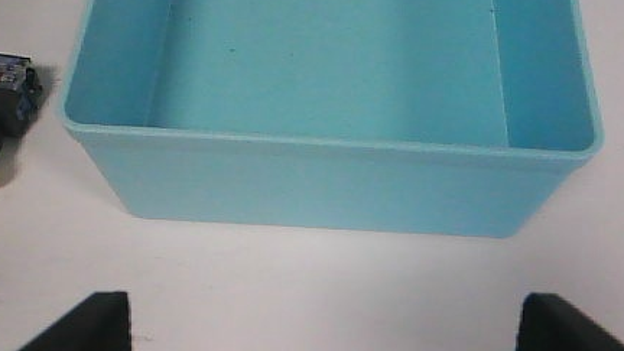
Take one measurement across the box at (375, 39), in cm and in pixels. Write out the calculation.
Real size: about 23.8 cm
Endpoints: (81, 39), (582, 39)
Apparent size = 582 - 81 = 501 px
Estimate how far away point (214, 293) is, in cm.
37.9
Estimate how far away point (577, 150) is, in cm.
33.0
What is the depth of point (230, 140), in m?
0.310
